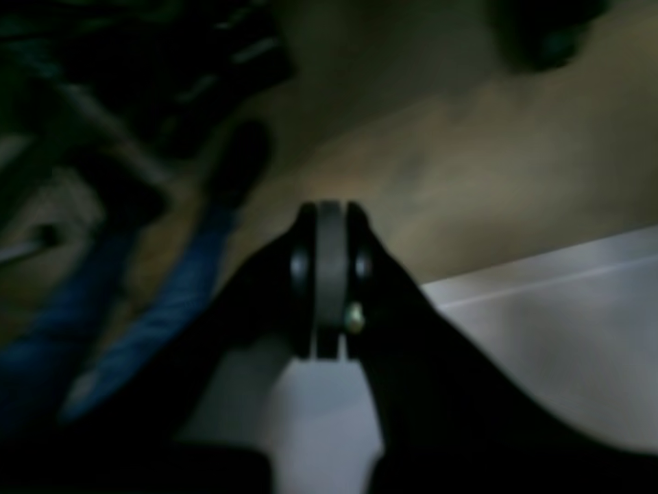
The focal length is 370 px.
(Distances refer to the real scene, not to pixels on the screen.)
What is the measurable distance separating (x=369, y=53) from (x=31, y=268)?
3.796 ft

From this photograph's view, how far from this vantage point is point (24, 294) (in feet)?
3.97

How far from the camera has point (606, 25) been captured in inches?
26.07

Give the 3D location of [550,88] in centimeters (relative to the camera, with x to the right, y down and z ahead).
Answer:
(43.4, -31.0, 73.8)

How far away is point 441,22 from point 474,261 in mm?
606

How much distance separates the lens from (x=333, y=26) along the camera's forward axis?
0.70 metres

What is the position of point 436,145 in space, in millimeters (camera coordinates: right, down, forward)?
(239, -226, 836)

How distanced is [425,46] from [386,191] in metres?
0.32

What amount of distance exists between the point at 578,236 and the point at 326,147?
676 mm

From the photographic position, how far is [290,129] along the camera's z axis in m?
0.85

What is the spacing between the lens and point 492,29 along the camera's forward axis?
2.235 ft

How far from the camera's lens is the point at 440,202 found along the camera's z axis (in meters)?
0.93

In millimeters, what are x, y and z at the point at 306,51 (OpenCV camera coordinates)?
(-44, -384, 734)

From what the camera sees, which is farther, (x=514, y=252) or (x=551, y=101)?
(x=514, y=252)

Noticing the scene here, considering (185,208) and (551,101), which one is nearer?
(551,101)

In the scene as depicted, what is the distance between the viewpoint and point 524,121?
78.2 centimetres

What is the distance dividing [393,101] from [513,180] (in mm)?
338

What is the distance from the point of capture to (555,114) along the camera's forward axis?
766 millimetres

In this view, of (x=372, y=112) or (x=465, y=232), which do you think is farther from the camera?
(x=465, y=232)

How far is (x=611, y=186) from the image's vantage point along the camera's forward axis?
2.811ft

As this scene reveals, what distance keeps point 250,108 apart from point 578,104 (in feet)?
2.22
